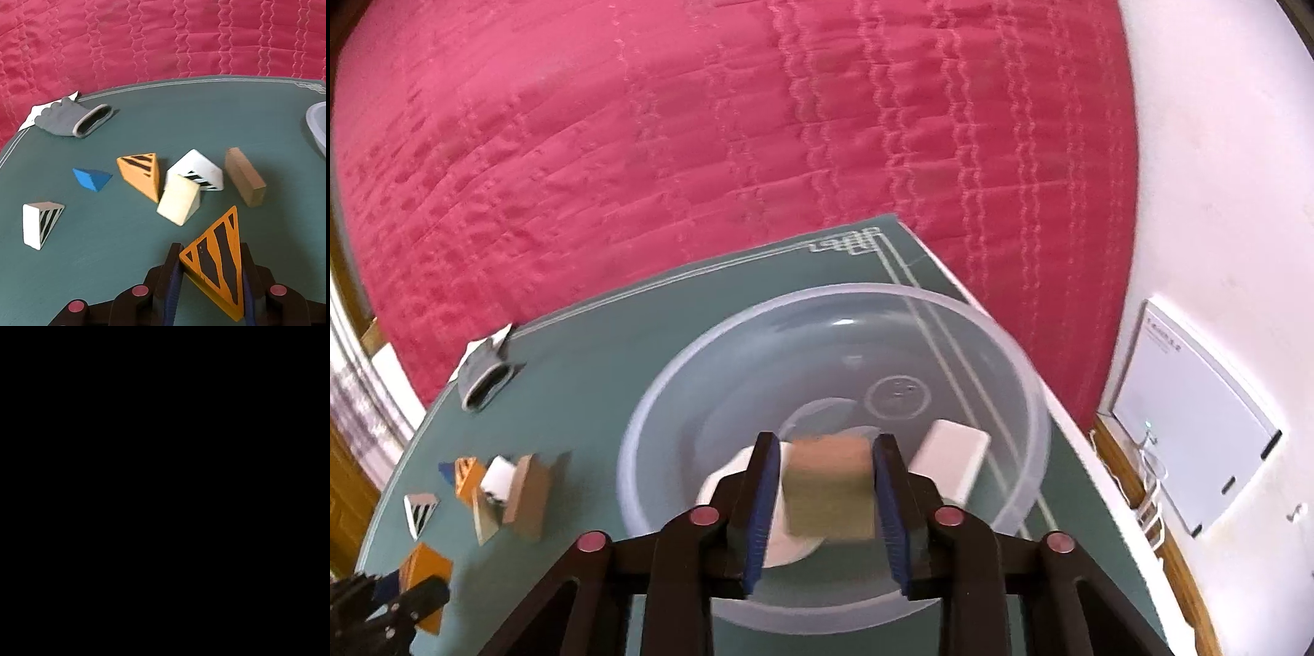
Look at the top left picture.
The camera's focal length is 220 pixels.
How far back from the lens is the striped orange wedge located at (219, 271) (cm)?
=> Approximately 8.5 centimetres.
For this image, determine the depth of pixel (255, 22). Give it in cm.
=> I'd estimate 40.1 centimetres.
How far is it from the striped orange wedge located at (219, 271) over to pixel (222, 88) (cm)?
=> My estimate is 39.2 centimetres.
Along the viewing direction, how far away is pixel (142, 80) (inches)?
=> The camera is 19.4 inches from pixel (142, 80).
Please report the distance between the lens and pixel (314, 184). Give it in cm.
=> I'd say 18.7 centimetres.
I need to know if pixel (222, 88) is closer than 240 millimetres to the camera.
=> No.
